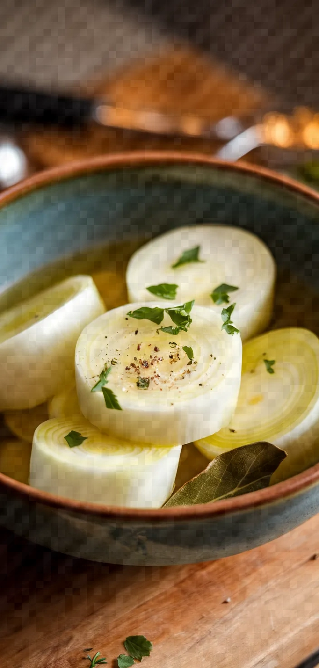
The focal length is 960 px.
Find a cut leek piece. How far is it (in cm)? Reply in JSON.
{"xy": [157, 376], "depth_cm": 23.2}
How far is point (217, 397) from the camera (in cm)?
22.5
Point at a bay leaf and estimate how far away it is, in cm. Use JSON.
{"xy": [231, 474], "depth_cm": 22.4}
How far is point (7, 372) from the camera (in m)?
0.25
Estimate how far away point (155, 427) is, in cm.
22.1
